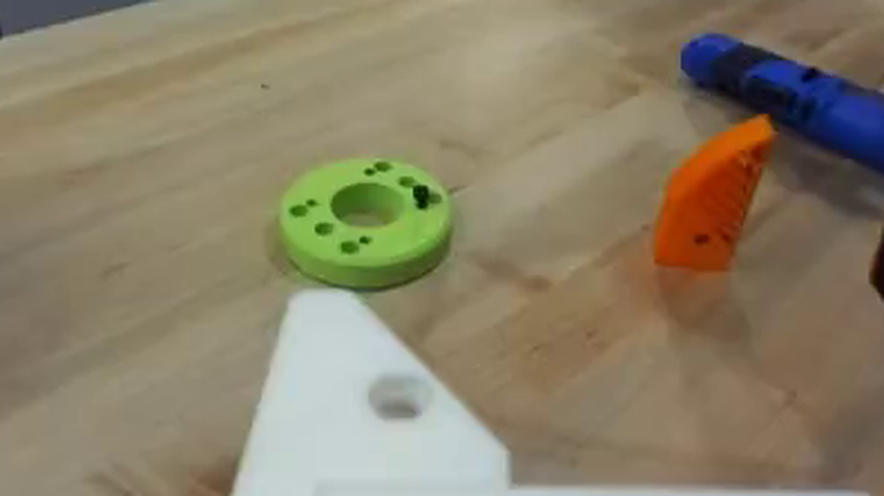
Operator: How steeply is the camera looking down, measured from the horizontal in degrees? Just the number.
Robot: 41
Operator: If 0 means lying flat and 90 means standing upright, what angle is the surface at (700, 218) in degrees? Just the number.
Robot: 89
